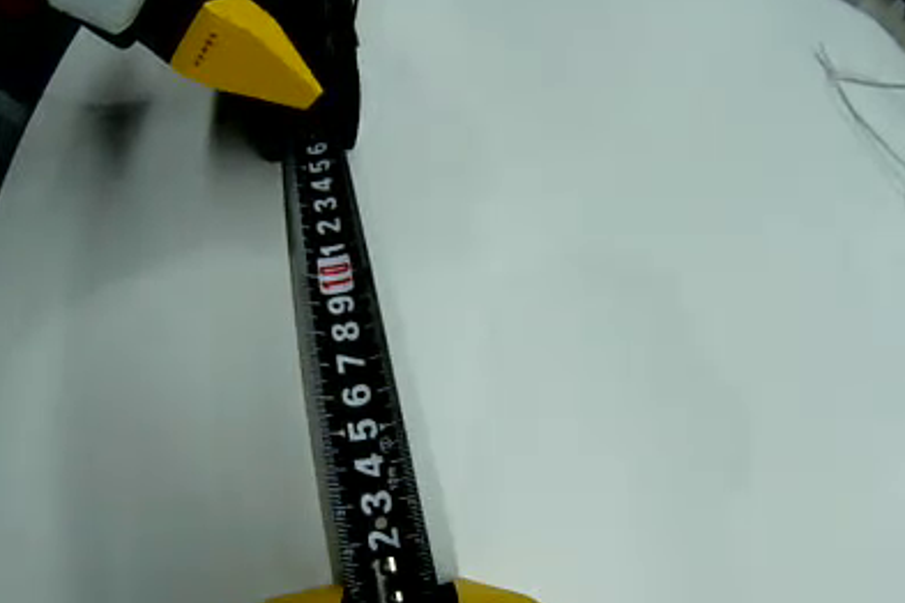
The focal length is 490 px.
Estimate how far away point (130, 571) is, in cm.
12.1
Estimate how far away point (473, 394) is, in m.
0.139
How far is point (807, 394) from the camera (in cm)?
13.3
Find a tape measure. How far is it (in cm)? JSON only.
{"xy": [364, 470], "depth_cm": 11.4}
